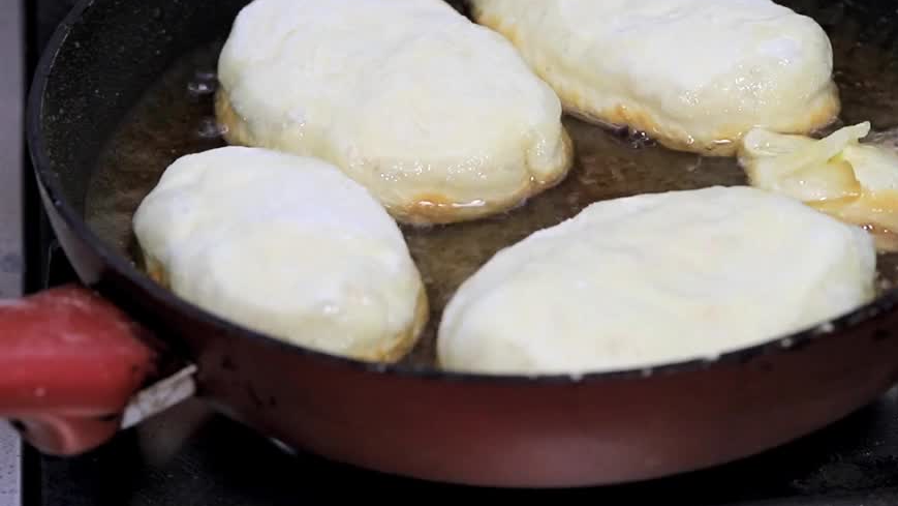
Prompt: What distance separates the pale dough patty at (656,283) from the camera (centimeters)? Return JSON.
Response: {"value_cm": 61.5}

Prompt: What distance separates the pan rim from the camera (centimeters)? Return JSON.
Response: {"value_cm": 56.4}

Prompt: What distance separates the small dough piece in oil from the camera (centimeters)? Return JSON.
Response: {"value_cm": 67.6}

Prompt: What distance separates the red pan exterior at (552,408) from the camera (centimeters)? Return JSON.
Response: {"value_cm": 56.7}

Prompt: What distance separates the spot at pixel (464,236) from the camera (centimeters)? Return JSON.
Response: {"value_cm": 67.4}

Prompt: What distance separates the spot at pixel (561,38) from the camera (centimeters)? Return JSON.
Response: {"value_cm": 72.3}

